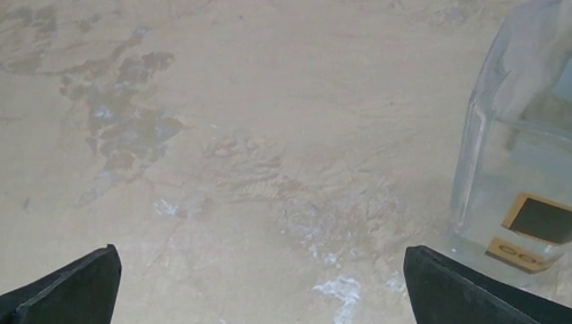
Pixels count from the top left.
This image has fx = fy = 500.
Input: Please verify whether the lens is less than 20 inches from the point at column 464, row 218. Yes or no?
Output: Yes.
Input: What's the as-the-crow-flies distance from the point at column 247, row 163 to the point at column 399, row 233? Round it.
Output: About 5 inches.
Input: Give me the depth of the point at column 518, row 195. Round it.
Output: About 9 inches.
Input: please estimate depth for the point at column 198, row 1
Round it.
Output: About 21 inches.
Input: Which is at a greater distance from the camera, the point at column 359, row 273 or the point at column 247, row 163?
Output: The point at column 247, row 163.
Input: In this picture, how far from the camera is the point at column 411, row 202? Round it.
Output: About 15 inches.
